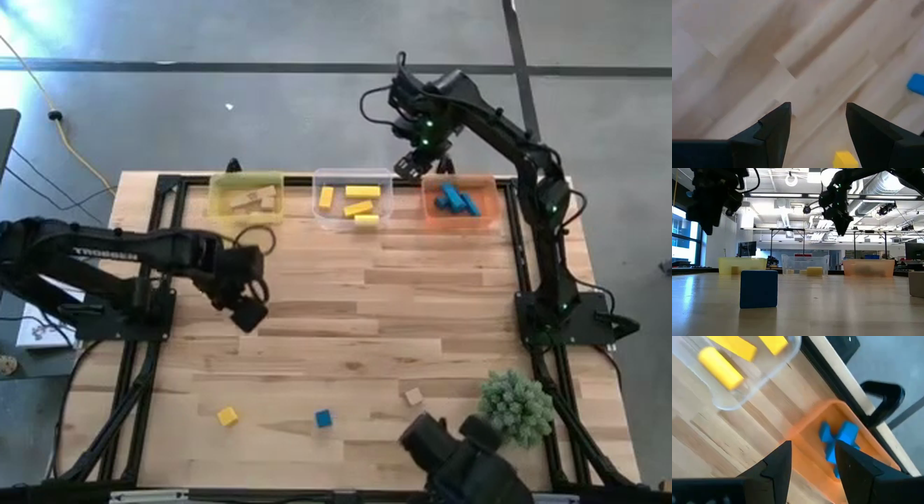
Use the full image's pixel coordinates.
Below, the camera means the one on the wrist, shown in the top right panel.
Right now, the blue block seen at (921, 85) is 256 mm from the gripper tips.
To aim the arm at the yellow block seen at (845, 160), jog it 57 mm to the right and 168 mm down.
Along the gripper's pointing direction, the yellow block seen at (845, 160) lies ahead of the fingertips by 116 mm.
